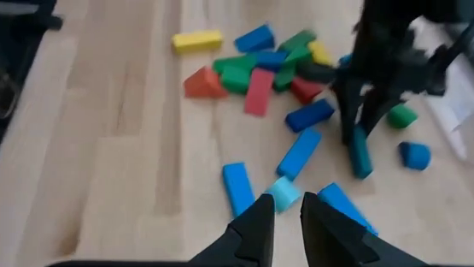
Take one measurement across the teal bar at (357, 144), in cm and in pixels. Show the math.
Real size ≈ 7.0 cm
Endpoints: (354, 126), (363, 178)
Size in the image = √((363 - 354)² + (178 - 126)²) = 53 px
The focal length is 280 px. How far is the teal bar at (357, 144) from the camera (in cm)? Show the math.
Depth = focal length · real size / size in the image = 280 · 7.0 / 53 = 37.0 cm
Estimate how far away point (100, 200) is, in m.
0.28
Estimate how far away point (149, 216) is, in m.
0.28
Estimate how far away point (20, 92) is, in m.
0.33
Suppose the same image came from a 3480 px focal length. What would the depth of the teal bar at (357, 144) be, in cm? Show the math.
Depth = focal length · real size / size in the image = 3480 · 7.0 / 53 = 459.6 cm
